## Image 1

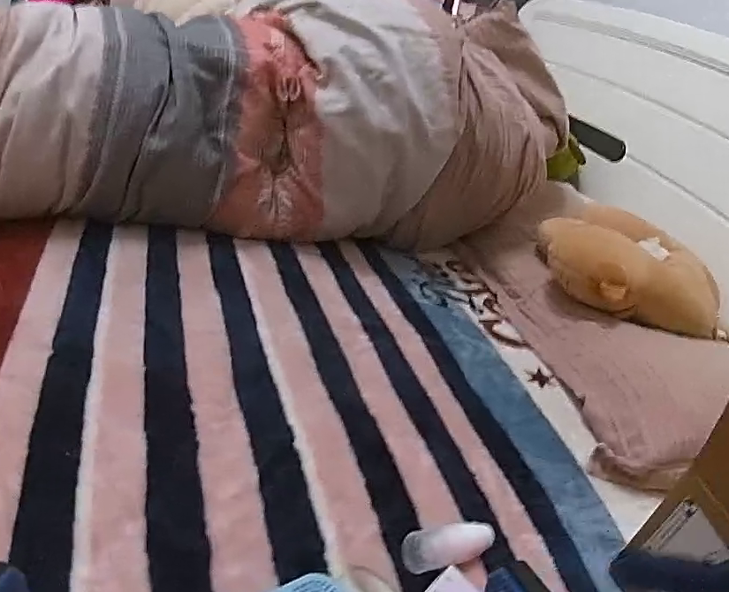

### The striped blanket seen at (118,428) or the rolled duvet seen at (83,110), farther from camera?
The rolled duvet.

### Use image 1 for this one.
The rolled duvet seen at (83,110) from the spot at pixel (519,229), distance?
59.2 centimeters.

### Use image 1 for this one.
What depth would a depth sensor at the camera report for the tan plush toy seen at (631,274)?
58.5 centimeters.

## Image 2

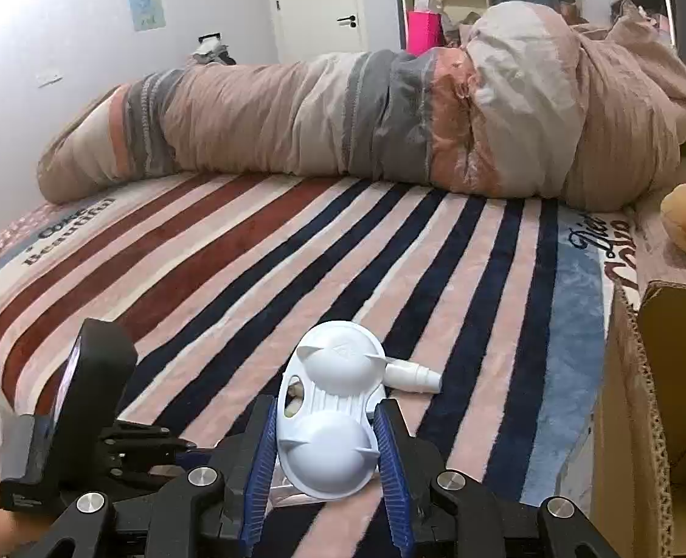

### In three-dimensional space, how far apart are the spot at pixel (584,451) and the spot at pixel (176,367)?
35.8 centimeters.

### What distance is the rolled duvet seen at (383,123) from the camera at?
59.6 centimeters.

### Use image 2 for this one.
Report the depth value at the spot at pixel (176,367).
34.3 centimeters.

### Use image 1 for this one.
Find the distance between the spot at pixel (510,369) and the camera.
56.1 centimeters.

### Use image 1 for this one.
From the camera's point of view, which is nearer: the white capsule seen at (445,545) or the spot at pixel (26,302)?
The white capsule seen at (445,545).

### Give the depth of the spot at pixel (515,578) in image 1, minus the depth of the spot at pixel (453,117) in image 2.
-46.5 centimeters.

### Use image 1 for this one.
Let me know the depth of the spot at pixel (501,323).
65.4 centimeters.

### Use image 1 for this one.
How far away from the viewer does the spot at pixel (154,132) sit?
50.0 centimeters.

